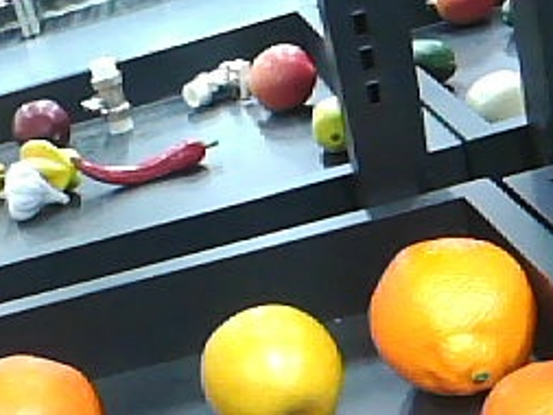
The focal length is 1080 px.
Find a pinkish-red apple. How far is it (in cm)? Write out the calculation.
Position in the image: (283, 70)
Edge pixels: (259, 99), (305, 53)
Size in pixels = √((305 − 259)² + (99 − 53)²) = 65 px
Real size ≈ 7.5 cm
Depth = focal length × real size ÷ size in pixels = 1080 × 7.5 ÷ 65 = 124.6 cm
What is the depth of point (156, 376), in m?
0.788
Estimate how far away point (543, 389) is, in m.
0.509
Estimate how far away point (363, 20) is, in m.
0.733
